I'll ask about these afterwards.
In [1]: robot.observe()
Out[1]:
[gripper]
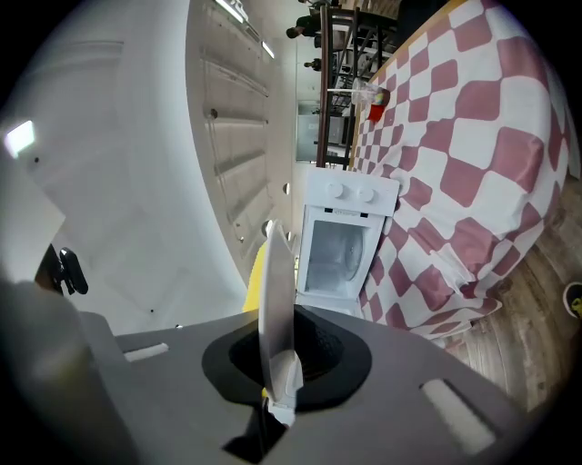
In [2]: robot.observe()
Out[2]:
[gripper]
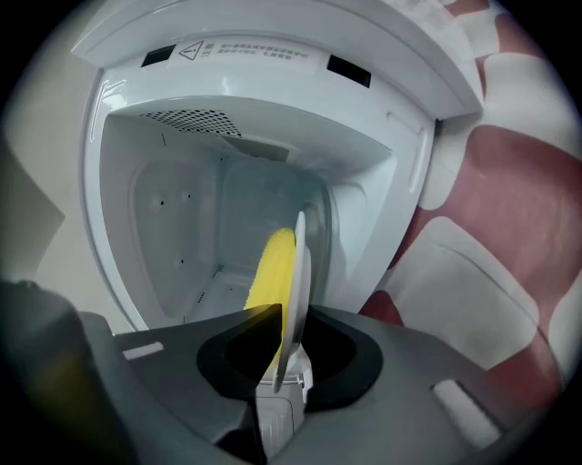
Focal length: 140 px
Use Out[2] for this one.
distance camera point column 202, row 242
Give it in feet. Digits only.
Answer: 0.8
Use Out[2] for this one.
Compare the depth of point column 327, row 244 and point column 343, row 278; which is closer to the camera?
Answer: point column 343, row 278
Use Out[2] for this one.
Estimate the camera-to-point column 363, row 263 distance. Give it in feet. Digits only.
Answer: 0.3
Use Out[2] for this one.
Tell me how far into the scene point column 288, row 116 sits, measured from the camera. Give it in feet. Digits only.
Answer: 0.2
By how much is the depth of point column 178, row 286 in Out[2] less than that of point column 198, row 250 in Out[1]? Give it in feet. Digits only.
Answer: 6.2
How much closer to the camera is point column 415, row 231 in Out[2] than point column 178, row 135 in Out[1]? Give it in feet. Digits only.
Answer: 2.8
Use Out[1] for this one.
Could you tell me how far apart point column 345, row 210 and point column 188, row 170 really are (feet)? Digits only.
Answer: 5.3
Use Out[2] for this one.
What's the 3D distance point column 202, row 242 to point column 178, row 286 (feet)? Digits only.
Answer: 0.3
